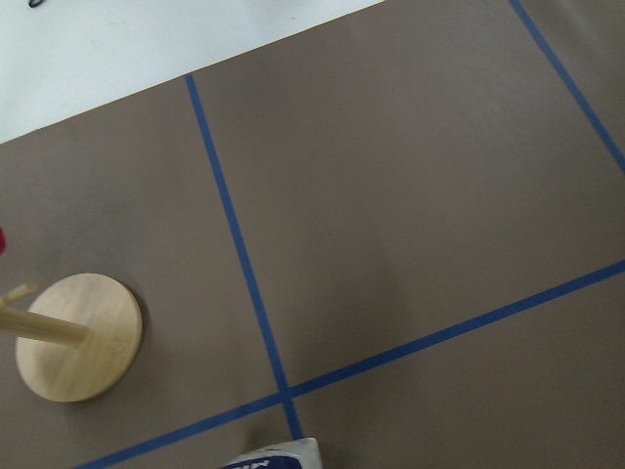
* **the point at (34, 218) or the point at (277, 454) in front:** the point at (277, 454)
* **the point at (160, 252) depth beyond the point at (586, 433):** 99 millimeters
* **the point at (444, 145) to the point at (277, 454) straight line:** 354 millimeters
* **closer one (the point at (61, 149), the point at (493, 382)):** the point at (493, 382)
